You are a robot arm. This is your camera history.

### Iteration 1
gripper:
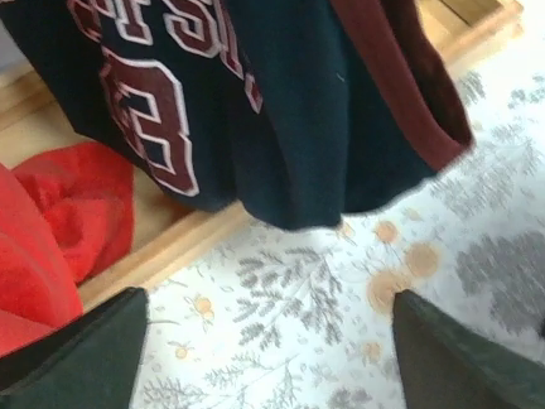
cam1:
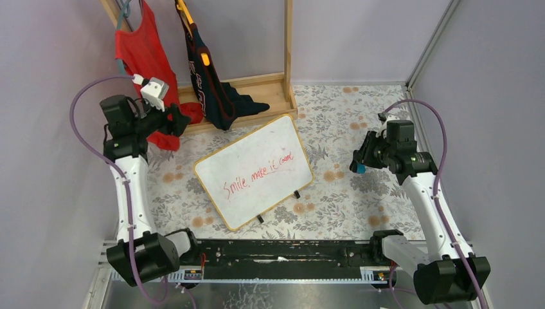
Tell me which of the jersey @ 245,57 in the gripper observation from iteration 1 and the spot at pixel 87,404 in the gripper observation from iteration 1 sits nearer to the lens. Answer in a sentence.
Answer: The spot at pixel 87,404 in the gripper observation from iteration 1 is nearer the lens.
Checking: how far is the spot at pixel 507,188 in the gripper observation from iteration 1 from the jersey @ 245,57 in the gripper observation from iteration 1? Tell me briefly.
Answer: About 33.9 cm, straight-line.

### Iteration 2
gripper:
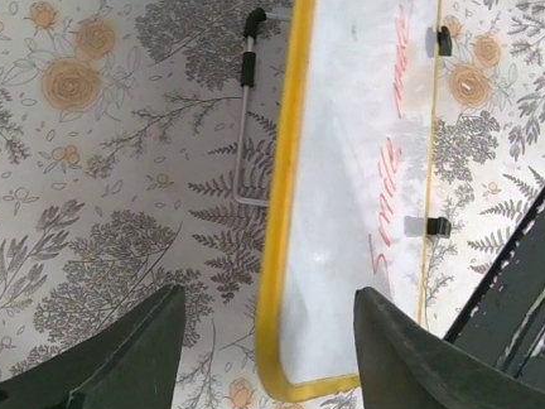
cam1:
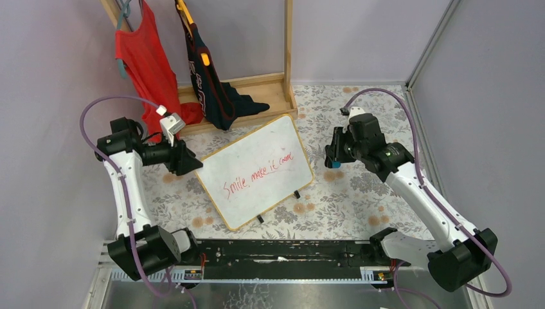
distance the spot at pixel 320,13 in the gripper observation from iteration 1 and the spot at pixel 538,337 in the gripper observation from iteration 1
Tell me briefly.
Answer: ~34.5 cm

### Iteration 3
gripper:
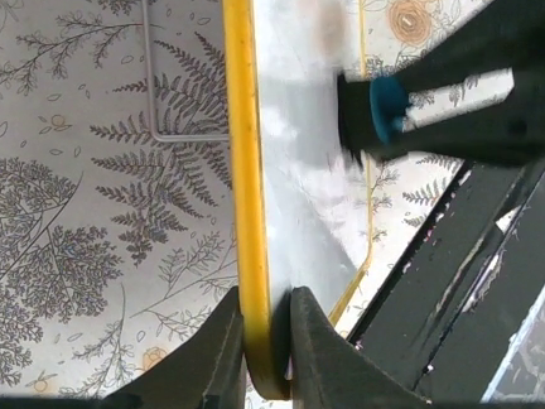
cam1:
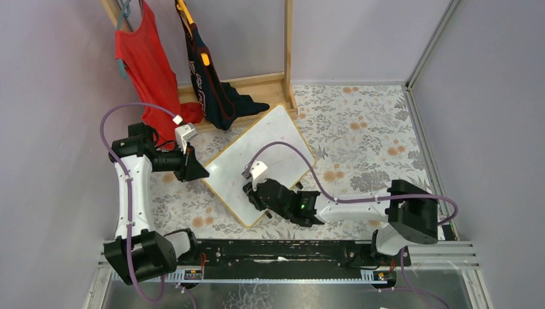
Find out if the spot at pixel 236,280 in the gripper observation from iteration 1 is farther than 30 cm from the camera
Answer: yes
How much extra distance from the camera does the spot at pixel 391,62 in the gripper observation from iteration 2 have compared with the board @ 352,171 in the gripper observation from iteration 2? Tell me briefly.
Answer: My estimate is 6.4 cm.
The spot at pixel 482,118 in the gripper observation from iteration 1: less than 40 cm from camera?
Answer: no
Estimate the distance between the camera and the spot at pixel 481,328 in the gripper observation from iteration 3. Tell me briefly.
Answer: It's about 42.7 cm away.
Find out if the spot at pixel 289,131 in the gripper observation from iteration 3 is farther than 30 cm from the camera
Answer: no
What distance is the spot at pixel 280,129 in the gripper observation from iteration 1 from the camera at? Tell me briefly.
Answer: That's 26.5 cm.
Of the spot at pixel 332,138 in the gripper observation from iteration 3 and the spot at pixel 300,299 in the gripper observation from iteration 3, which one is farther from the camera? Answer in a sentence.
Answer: It's the spot at pixel 332,138 in the gripper observation from iteration 3.
